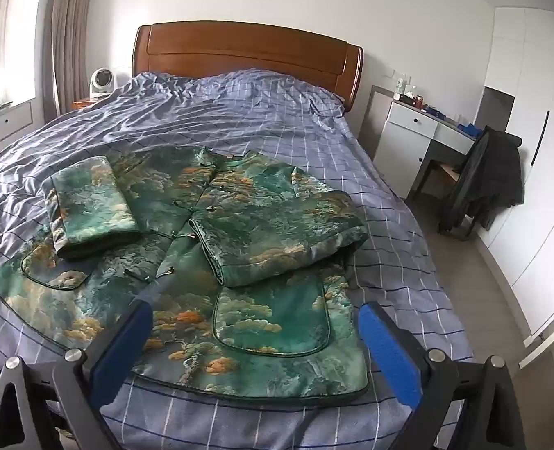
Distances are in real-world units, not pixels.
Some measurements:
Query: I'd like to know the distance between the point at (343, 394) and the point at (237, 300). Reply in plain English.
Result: Best guess: 17.1 centimetres.
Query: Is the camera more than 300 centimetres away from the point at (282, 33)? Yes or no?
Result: No
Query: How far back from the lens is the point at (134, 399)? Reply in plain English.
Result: It's roughly 19.9 centimetres from the lens.
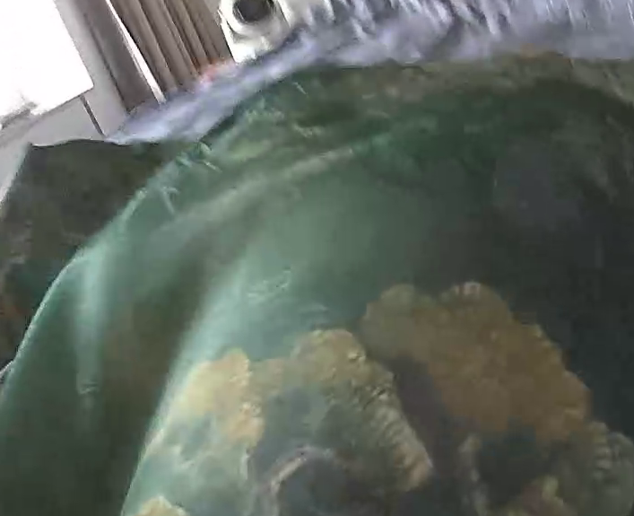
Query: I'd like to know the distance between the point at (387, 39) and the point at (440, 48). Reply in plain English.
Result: Best guess: 19.2 centimetres.
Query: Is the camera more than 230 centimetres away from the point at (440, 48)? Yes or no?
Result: No
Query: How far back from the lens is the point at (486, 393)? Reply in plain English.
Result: It's roughly 7.7 centimetres from the lens.
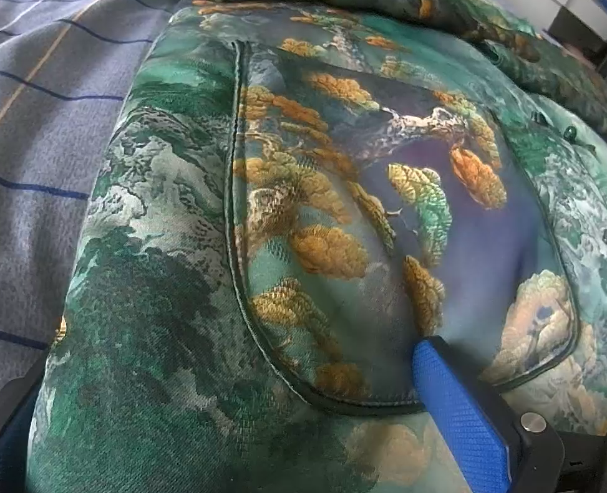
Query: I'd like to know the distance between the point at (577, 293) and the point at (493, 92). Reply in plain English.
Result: Best guess: 14.0 centimetres.
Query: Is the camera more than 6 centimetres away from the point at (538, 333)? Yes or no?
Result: Yes
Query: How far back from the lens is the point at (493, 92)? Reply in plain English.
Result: It's roughly 20.7 centimetres from the lens.
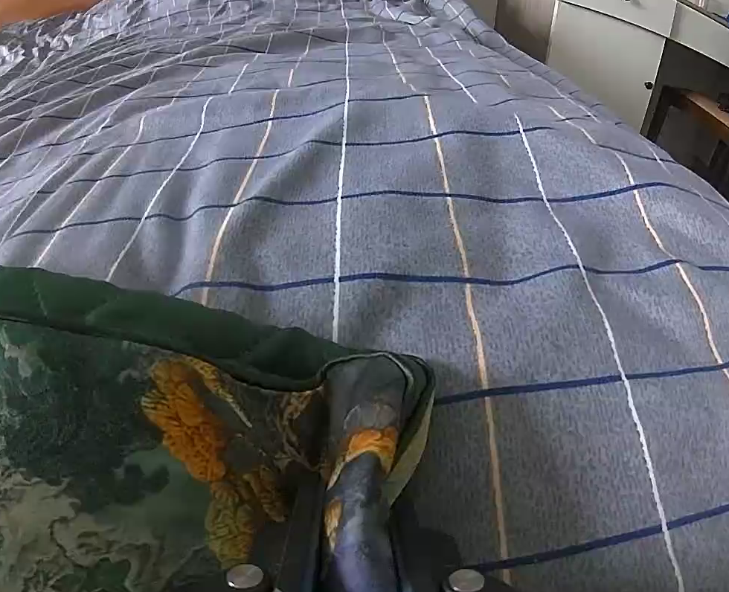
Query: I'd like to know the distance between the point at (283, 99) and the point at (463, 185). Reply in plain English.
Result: Best guess: 16.5 centimetres.
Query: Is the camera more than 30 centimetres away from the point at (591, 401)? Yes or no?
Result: No
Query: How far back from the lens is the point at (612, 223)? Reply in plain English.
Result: It's roughly 17.4 centimetres from the lens.
